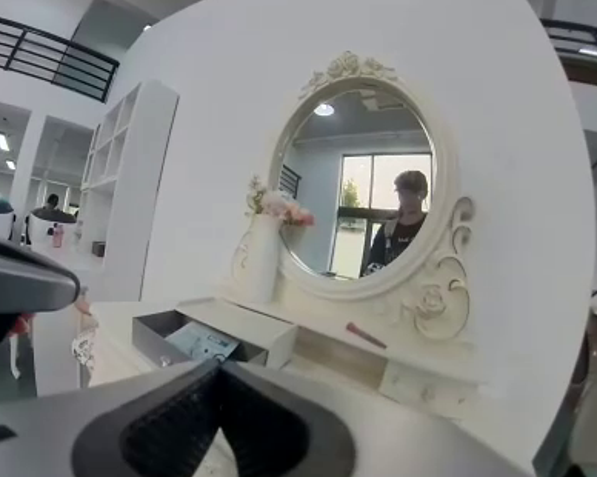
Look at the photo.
Find the real distance, not the image one, between pixel x=151, y=142 and pixel x=405, y=279. (Unit: millimeters)
1327
Find the real distance, not the image one, between pixel x=171, y=120 and pixel x=216, y=251. (Unit: millimeters)
937
Find the real distance, not the image one, between pixel x=237, y=74 and pixel x=130, y=283. (Unit: millimeters)
1208
